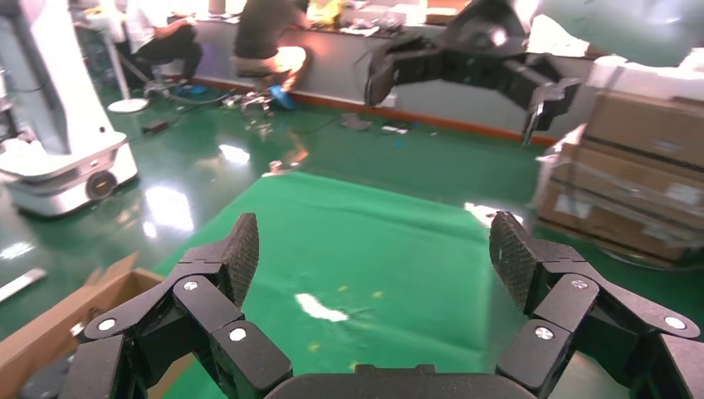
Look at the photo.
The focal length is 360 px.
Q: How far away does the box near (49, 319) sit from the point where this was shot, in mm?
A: 497
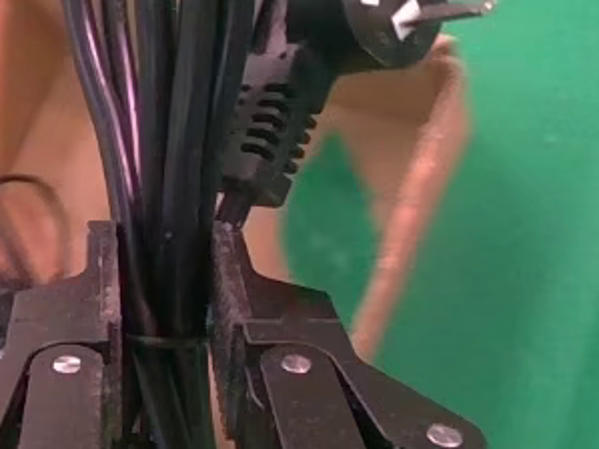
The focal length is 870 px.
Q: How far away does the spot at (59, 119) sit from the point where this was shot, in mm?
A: 342
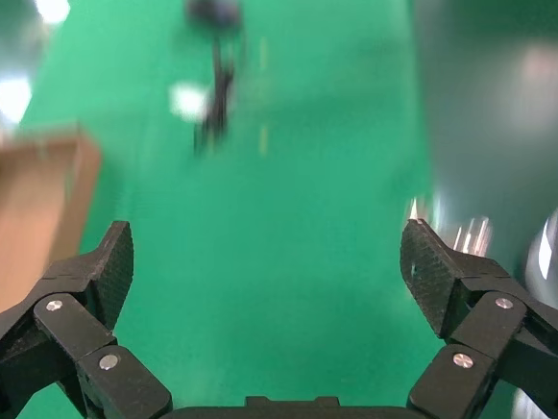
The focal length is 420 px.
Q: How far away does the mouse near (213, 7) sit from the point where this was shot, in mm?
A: 600
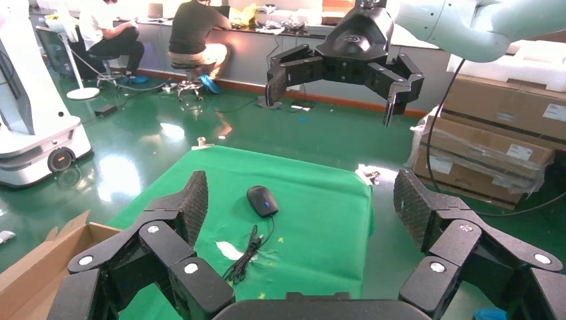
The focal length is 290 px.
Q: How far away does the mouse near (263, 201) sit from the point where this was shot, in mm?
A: 743
